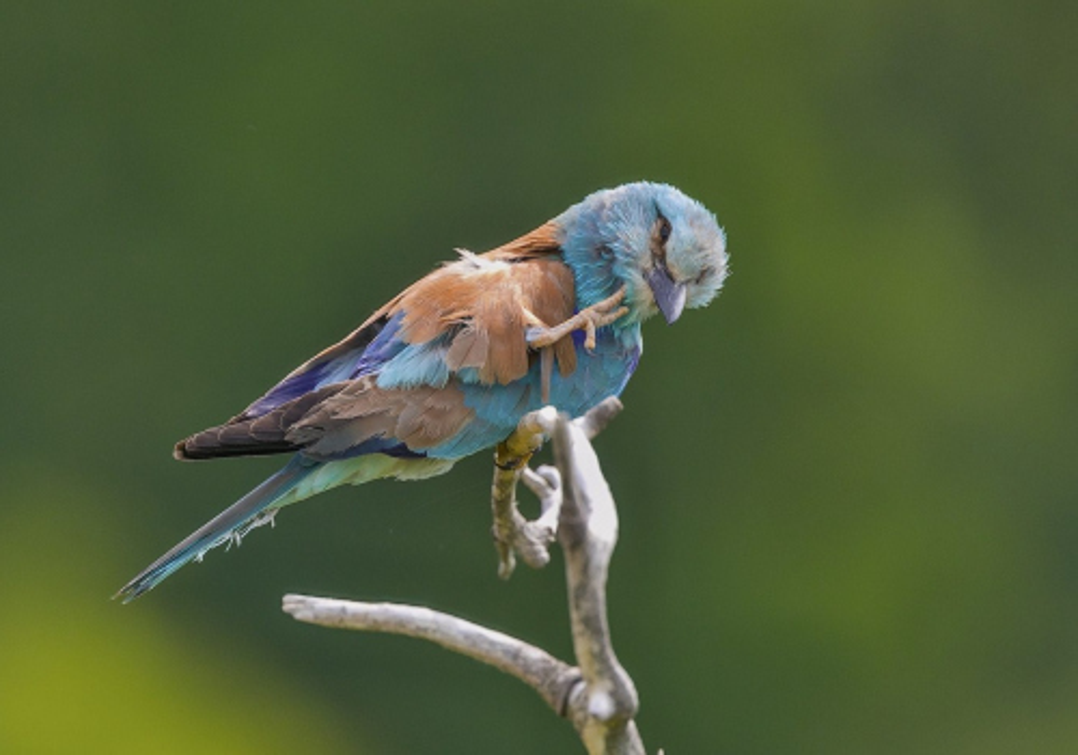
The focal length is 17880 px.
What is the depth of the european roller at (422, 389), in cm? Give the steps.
Endpoints: (119, 593), (722, 228)
Actual size ≈ 27.2 cm
Size in pixels = √((722 − 119)² + (593 − 228)²) = 705 px
Distance from the camera = focal length × actual size ÷ size in pixels = 17880 × 27.2 ÷ 705 = 689.8 cm
